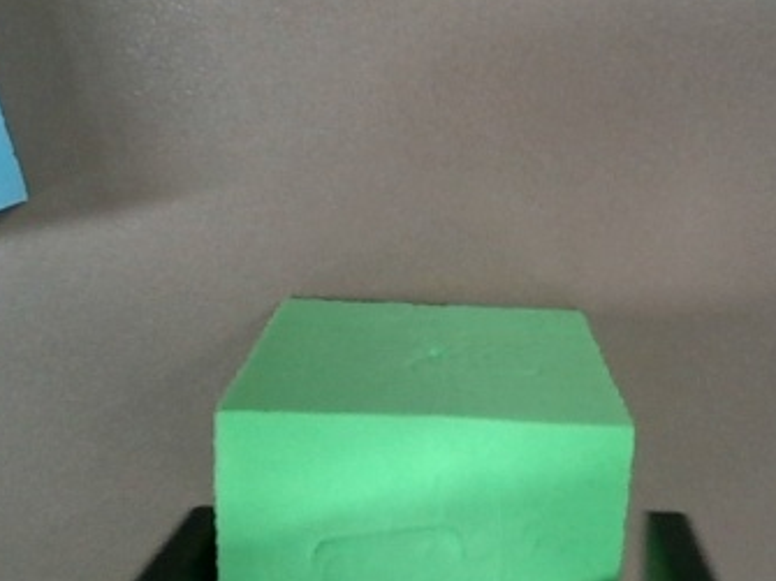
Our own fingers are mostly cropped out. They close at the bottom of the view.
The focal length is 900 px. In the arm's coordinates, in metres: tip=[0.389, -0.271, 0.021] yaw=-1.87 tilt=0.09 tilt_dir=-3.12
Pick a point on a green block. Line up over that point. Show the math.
Green block: pixel (422, 477)
Spot straight below the gripper: (437, 578)
Offset right in the image ≈ 0.000 m
Offset up in the image ≈ 0.034 m
Image right, in the arm's axes = (cos(yaw), sin(yaw)) = (cos(-1.87), sin(-1.87)) = (-0.295, -0.956)
Image up, in the arm's axes = (-sin(yaw), cos(yaw)) = (0.956, -0.295)
Move = offset right * image right + offset up * image up = 0.000 * (-0.295, -0.956) + 0.034 * (0.956, -0.295) = (0.033, -0.010) m
Goal = tip + move = (0.389, -0.271) + (0.033, -0.010) = (0.422, -0.281) m
Length of the move = sqrt(0.033^2 + (-0.010)^2) = 0.034 m
Already lined up (within 0.02 m)? 0.034 >= 0.02, so no
